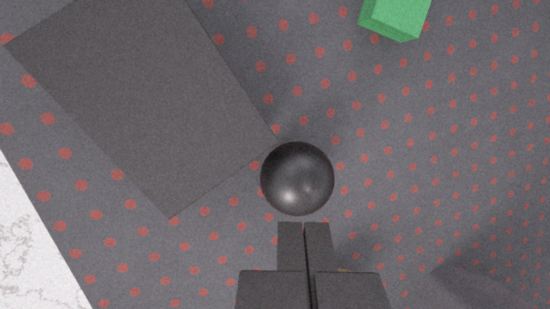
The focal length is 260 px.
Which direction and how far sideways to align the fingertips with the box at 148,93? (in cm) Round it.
For the box at 148,93: 6 centimeters left.
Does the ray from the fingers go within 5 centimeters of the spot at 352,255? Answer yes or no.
no
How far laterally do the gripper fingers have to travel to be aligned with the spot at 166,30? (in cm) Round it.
Should be 6 centimeters left.
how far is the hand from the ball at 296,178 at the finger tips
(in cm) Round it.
My estimate: 3 centimeters.
